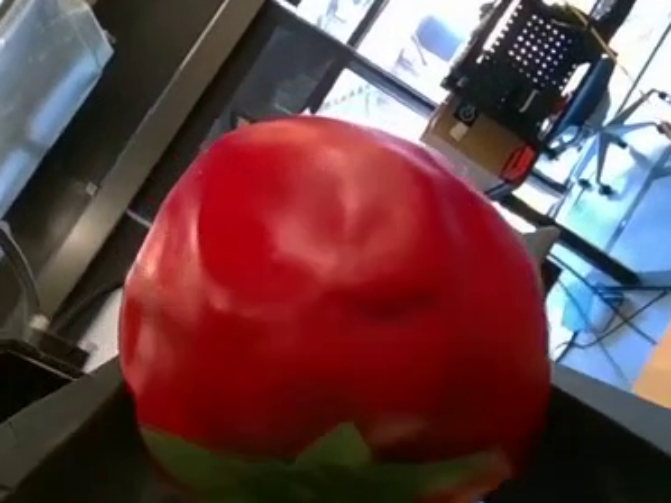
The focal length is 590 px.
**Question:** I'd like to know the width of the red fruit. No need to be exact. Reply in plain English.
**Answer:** That'd be about 4 cm.

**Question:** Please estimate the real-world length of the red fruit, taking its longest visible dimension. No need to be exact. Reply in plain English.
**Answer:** My estimate is 6 cm.

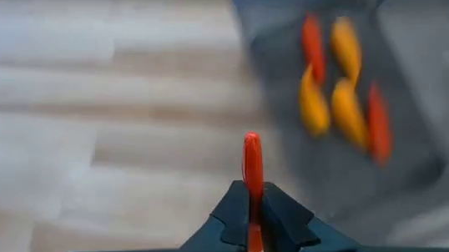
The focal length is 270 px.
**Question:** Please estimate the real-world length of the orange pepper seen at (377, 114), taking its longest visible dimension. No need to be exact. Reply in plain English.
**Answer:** My estimate is 7 cm.

